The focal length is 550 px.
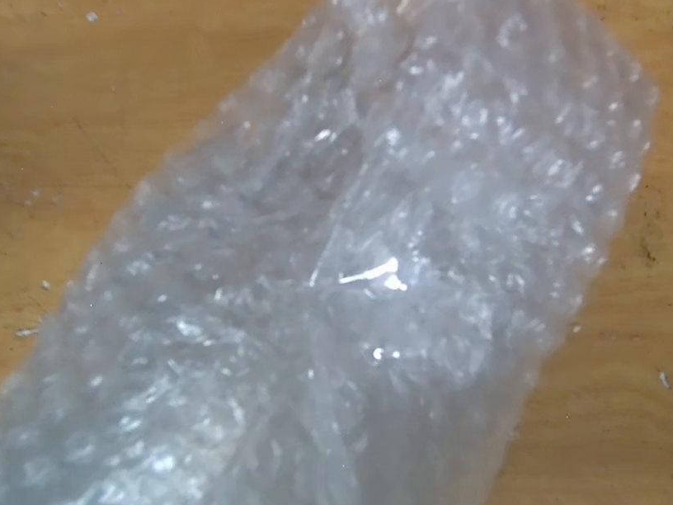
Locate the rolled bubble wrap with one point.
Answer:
(289, 334)

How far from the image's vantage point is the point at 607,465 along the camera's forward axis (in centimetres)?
19.1

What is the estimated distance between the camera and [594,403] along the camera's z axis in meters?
0.196

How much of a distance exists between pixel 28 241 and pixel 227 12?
0.384 feet

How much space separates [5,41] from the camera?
0.239m

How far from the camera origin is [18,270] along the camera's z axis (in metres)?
0.216

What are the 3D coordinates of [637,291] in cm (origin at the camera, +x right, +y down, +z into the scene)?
(11.4, 1.4, 20.4)

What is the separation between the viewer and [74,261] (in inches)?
8.49

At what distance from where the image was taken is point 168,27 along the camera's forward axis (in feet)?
0.779

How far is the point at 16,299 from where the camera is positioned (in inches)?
8.40

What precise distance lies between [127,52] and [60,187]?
0.059 m

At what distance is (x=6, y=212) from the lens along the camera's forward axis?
0.222 m

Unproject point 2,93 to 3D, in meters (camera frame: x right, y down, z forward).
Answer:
(-0.135, -0.060, 0.233)
